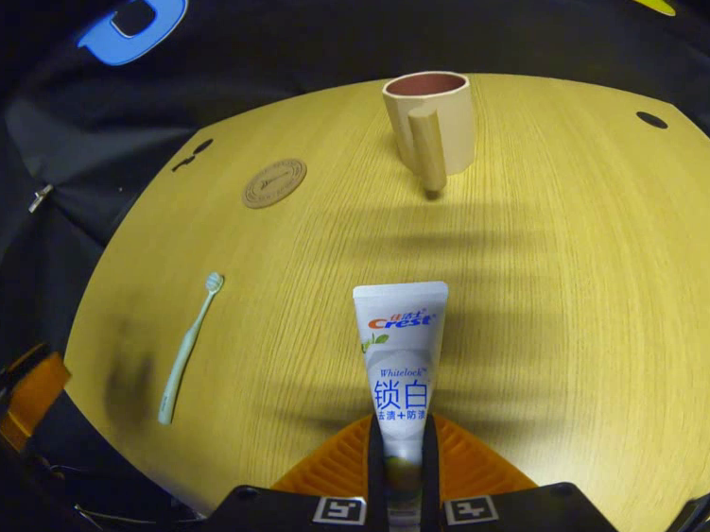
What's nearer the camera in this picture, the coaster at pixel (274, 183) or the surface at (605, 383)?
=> The closer one is the surface at (605, 383).
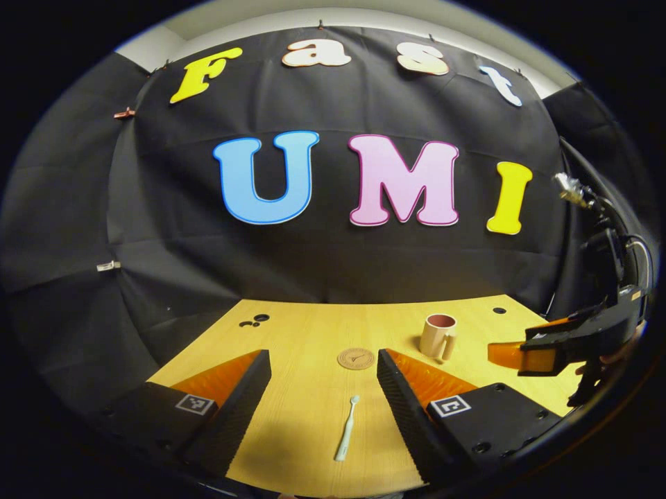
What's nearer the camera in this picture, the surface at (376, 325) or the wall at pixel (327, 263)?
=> The closer one is the surface at (376, 325).
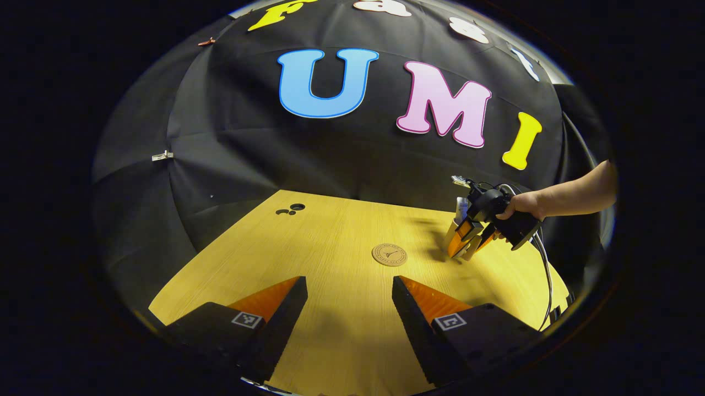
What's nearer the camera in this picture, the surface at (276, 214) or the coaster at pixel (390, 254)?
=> The closer one is the coaster at pixel (390, 254).
